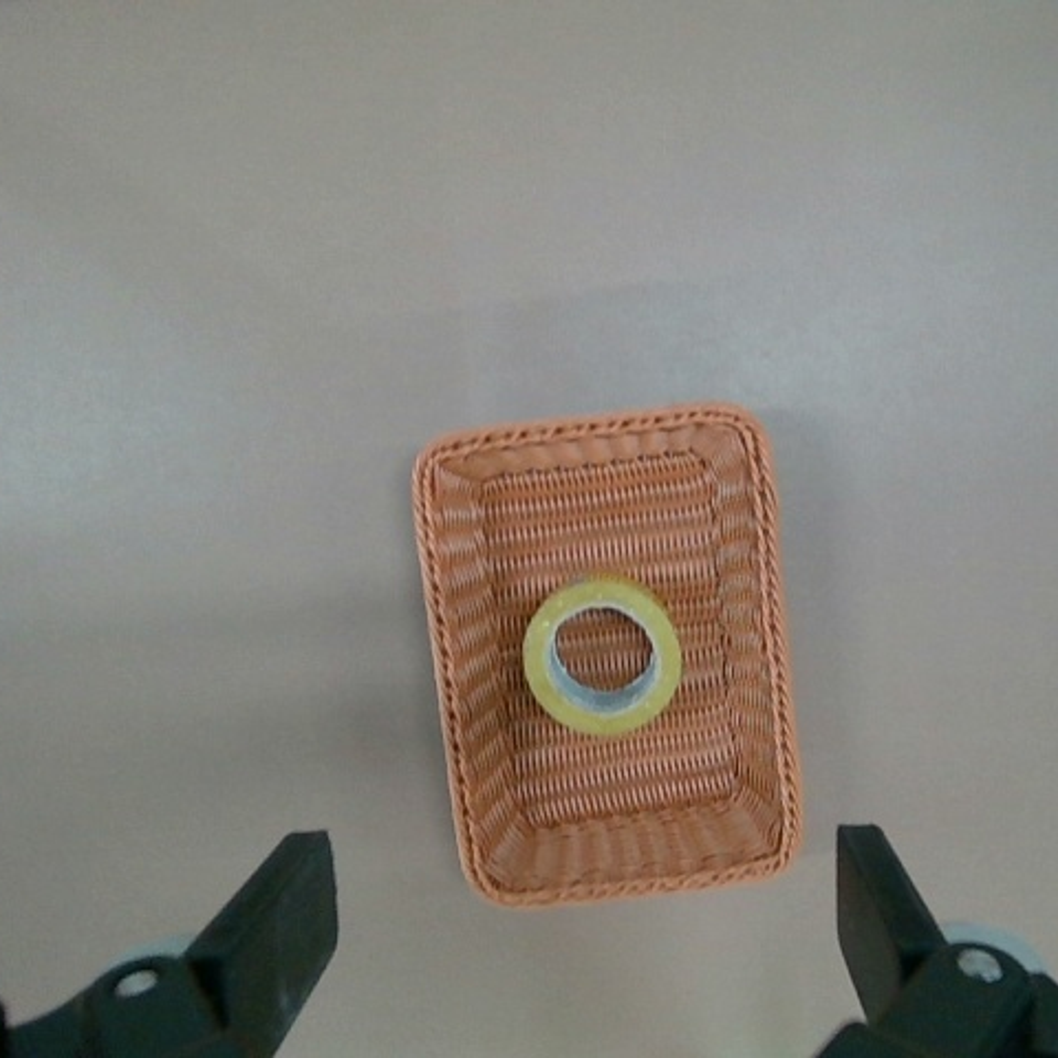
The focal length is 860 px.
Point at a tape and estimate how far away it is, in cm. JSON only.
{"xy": [580, 706], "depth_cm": 61.7}
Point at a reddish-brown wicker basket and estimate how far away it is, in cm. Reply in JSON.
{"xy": [653, 497], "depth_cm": 63.9}
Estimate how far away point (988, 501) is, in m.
0.643
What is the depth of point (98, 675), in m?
0.652
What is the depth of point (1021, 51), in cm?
61.1
